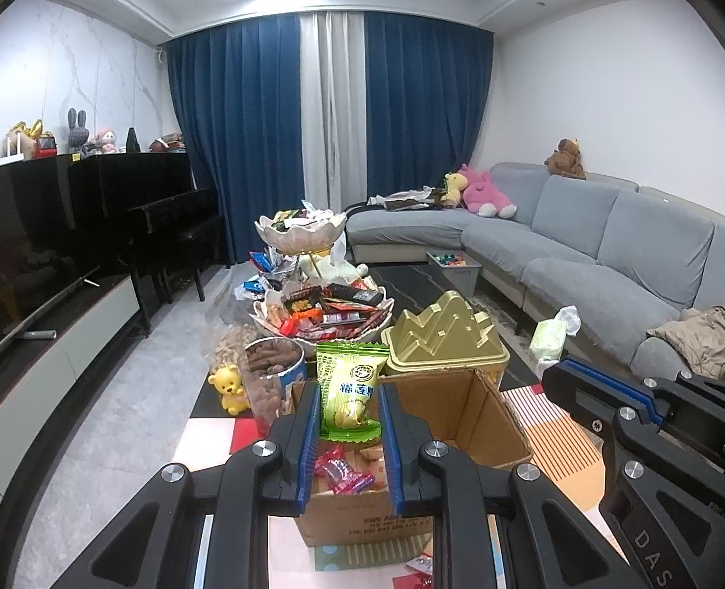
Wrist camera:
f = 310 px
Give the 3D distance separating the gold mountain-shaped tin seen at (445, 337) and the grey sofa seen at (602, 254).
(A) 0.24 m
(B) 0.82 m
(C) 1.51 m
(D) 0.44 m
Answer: C
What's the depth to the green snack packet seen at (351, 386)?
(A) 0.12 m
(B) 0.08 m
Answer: A
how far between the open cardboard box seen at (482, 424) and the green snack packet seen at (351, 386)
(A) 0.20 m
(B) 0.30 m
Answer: B
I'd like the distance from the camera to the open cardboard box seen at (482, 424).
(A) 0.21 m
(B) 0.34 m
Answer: B
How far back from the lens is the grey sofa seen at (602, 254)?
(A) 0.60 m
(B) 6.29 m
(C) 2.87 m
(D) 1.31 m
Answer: D
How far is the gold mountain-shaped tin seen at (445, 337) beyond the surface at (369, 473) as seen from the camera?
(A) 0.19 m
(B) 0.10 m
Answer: B
